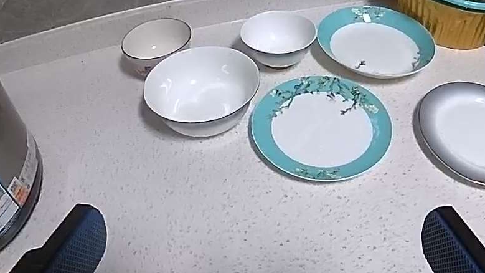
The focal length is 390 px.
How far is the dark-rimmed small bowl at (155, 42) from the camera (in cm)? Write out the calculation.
True span ≈ 11.5 cm
Edge pixels: (126, 58), (184, 21)
Apparent span = √((184 - 126)² + (58 - 21)²) = 69 px
Depth = focal length × true span / apparent span = 390 × 11.5 / 69 = 65.0 cm
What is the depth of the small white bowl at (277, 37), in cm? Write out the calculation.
True span ≈ 12.2 cm
Edge pixels: (240, 39), (314, 39)
Apparent span = 314 - 240 = 74 px
Depth = focal length × true span / apparent span = 390 × 12.2 / 74 = 64.3 cm
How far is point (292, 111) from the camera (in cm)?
54.1
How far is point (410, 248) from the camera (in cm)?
38.3
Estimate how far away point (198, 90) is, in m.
0.578
